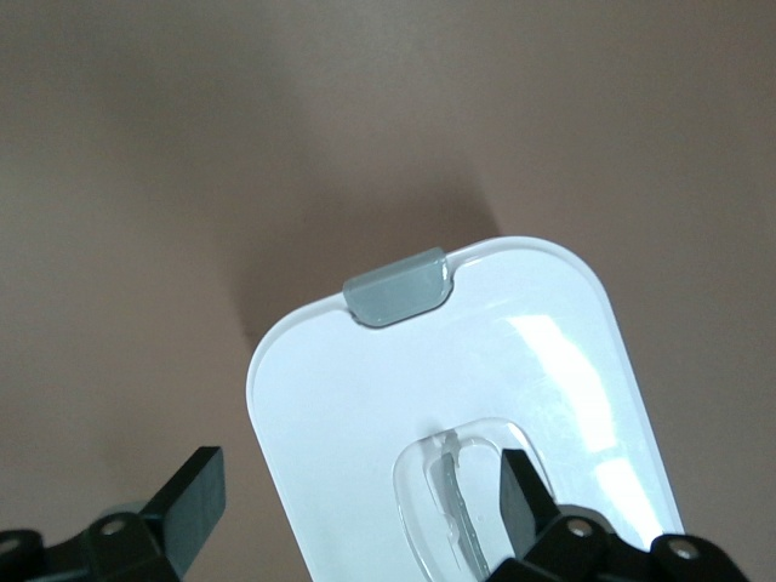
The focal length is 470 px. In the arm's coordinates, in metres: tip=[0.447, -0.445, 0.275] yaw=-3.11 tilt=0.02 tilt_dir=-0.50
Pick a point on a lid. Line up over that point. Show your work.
Lid: pixel (352, 400)
Where the gripper would land: (378, 381)
Error right in the picture ≈ -0.017 m
Error up in the picture ≈ -0.011 m
Picture right, in the arm's axes = (cos(yaw), sin(yaw)) = (cos(-3.11), sin(-3.11)) = (-1.000, -0.032)
Picture up, in the arm's axes = (-sin(yaw), cos(yaw)) = (0.032, -1.000)
Move = error right · picture right + error up · picture up = -0.017 · (-1.000, -0.032) + (-0.011) · (0.032, -1.000) = (0.017, 0.012) m
New position = tip + move = (0.447, -0.445) + (0.017, 0.012) = (0.464, -0.433) m
Distance to move = √(0.017² + 0.012²) = 0.021 m
Lined up before the move (within 0.02 m)? 0.021 ≥ 0.02, so no
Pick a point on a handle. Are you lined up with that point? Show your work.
Handle: pixel (455, 485)
Where the gripper would land: (378, 381)
Error right in the picture ≈ 0.046 m
Error up in the picture ≈ -0.067 m
Picture right, in the arm's axes = (cos(yaw), sin(yaw)) = (cos(-3.11), sin(-3.11)) = (-1.000, -0.032)
Picture up, in the arm's axes = (-sin(yaw), cos(yaw)) = (0.032, -1.000)
Move = error right · picture right + error up · picture up = 0.046 · (-1.000, -0.032) + (-0.067) · (0.032, -1.000) = (-0.048, 0.066) m
New position = tip + move = (0.447, -0.445) + (-0.048, 0.066) = (0.399, -0.379) m
Distance to move = √((-0.048)² + 0.066²) = 0.082 m
Lined up (within 0.02 m)? 0.082 ≥ 0.02, so no
